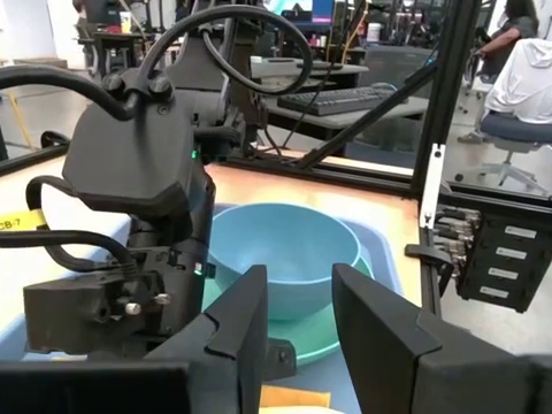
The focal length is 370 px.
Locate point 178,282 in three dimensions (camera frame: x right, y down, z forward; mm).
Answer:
(-59, 46, 224)

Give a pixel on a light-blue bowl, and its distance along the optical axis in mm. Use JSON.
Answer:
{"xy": [283, 259], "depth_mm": 389}

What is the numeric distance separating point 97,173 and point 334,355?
0.853 ft

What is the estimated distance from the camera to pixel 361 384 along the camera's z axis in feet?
0.277

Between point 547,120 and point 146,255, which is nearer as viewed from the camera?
point 146,255

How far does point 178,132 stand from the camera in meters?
0.185

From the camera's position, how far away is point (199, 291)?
0.784ft

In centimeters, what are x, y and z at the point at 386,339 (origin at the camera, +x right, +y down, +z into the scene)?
(2.1, 2.5, 7.0)

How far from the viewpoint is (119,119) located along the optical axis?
18.1 cm

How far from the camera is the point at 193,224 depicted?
239mm

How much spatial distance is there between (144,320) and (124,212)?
6.2cm

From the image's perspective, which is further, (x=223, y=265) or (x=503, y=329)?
(x=503, y=329)

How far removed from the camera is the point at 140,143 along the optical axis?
182 millimetres

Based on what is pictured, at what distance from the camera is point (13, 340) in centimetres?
30.3

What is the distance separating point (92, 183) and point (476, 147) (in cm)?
381.0

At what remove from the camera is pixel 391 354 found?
6.8 centimetres

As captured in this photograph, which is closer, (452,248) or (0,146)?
(452,248)

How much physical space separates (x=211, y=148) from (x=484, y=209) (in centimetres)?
56.4
